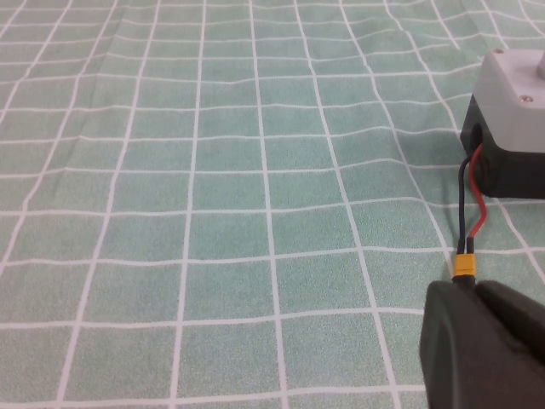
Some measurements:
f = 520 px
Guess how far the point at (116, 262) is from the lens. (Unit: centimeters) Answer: 30.8cm.
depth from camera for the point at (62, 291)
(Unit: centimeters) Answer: 29.5cm.
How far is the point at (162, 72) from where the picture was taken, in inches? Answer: 18.8in.
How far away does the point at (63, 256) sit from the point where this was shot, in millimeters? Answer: 316mm.
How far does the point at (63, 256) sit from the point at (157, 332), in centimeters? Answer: 8.9cm.
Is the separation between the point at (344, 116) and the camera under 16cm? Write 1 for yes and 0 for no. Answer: 0
